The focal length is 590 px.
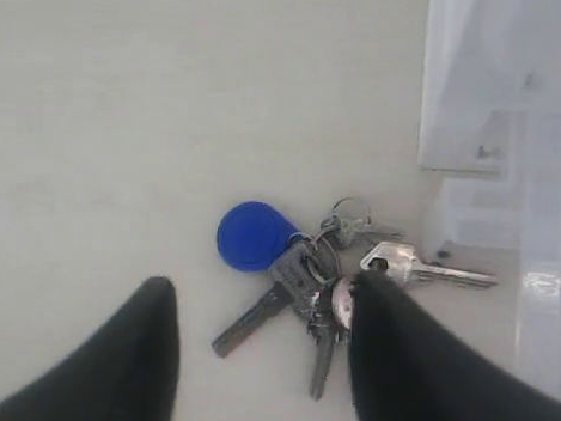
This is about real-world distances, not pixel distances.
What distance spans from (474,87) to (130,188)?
166mm

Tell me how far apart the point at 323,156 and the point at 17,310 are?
0.160 metres

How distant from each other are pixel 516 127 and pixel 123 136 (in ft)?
0.600

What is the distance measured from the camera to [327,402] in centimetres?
24.4

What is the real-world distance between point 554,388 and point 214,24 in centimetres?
22.5

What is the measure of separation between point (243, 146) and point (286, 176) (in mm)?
26

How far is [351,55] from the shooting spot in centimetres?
28.3

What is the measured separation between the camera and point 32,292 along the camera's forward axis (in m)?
0.275

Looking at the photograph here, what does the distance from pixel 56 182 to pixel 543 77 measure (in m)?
0.232

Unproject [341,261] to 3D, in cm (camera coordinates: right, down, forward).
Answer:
(2.6, 2.2, 25.6)

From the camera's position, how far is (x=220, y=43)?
11.66 inches

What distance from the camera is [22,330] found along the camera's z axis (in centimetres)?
27.1

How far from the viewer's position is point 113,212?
28.1 cm

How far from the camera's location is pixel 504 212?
0.830 feet

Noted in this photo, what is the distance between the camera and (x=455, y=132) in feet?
0.867

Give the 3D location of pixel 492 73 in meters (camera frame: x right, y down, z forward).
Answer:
(0.095, -0.062, 0.269)

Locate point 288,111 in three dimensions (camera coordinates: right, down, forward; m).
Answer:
(0.004, -0.047, 0.281)

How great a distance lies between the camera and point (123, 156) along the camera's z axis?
288 mm
